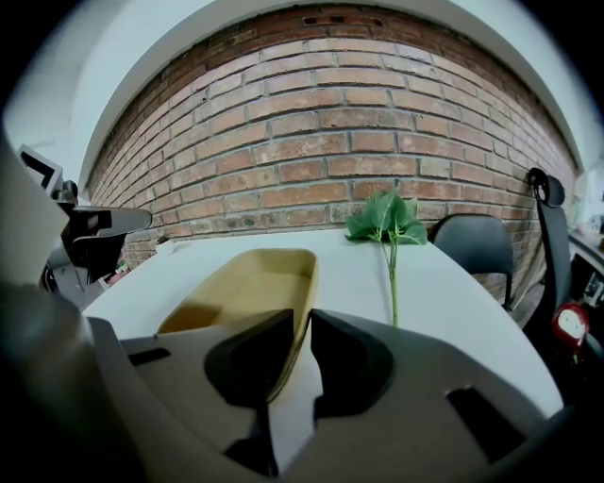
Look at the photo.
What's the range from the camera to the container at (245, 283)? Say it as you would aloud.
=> Eighteen centimetres.
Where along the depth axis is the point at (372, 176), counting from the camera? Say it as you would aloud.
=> Thirty-one centimetres.
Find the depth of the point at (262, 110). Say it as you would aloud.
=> Twenty-seven centimetres.
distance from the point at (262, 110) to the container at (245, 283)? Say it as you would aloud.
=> Thirty-nine centimetres.
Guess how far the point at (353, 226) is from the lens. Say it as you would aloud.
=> Thirty-two centimetres.
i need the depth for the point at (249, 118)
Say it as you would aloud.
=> Twenty-eight centimetres.
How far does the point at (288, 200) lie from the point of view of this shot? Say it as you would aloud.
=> Thirty-six centimetres.
